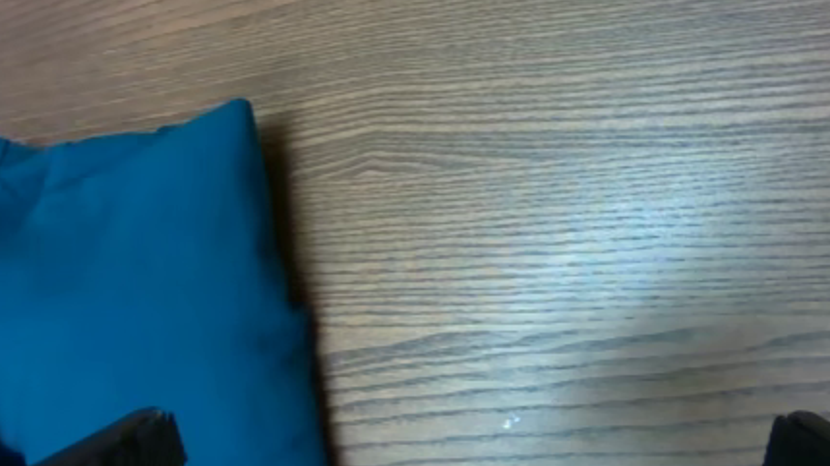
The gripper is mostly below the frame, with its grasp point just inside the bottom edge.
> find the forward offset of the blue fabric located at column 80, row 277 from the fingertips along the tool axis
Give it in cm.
19.2 cm
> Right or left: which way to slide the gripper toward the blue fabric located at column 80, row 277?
left
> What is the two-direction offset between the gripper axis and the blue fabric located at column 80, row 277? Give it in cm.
left: 19.4 cm, then down: 8.4 cm
